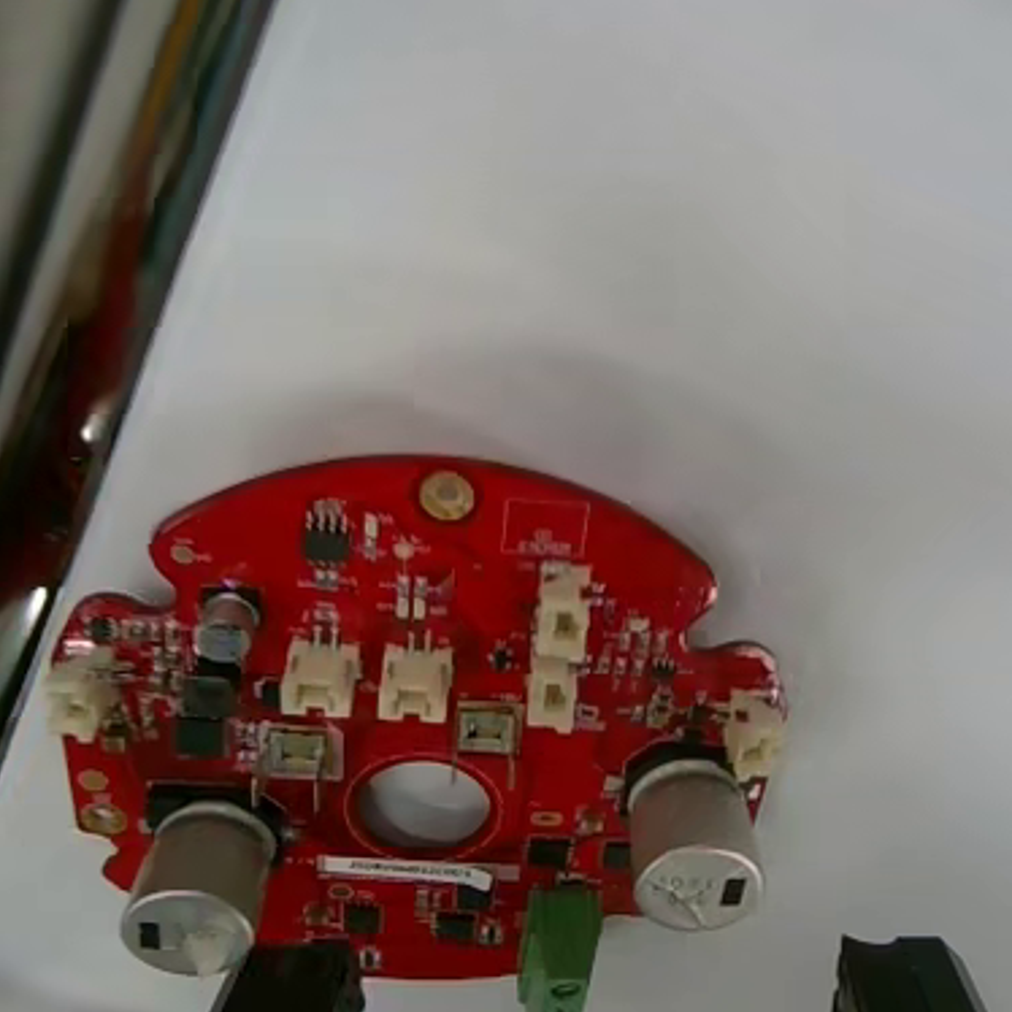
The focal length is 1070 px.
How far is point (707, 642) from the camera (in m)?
0.15
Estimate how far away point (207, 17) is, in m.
0.11
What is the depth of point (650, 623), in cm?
13.1
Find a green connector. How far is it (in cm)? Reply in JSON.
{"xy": [561, 943], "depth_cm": 14.8}
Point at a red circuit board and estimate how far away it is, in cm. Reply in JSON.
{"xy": [469, 564], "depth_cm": 12.4}
